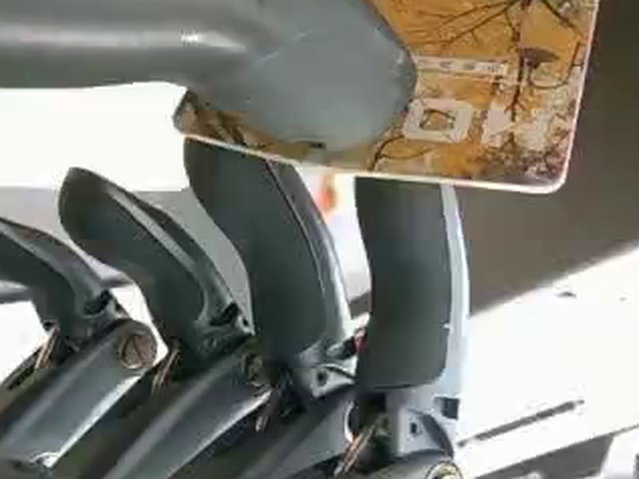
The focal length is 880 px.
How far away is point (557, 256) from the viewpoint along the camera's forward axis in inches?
11.64

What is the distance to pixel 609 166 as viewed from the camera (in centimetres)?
29.2

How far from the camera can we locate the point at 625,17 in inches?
11.76

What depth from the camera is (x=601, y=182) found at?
0.29m
